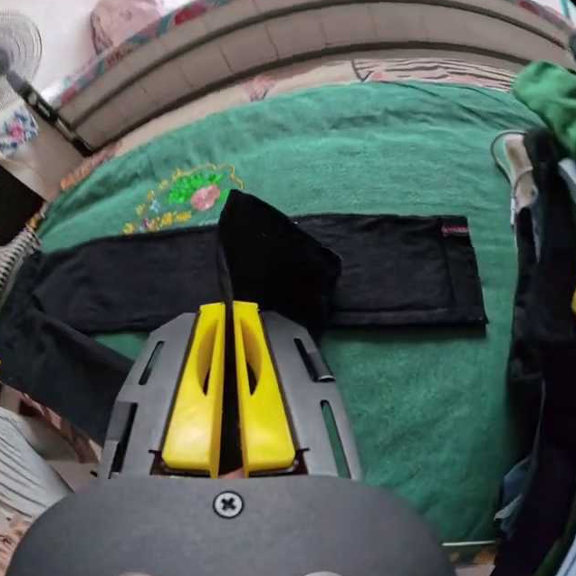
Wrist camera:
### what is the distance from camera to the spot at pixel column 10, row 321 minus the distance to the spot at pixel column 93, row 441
9.7 inches

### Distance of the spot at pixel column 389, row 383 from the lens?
11.4 inches

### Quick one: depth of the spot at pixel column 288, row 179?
18.7 inches

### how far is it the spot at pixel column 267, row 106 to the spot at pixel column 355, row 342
25.9 inches

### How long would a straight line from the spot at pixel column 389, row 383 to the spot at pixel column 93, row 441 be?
20.6 inches

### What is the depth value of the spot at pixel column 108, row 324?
17.9 inches

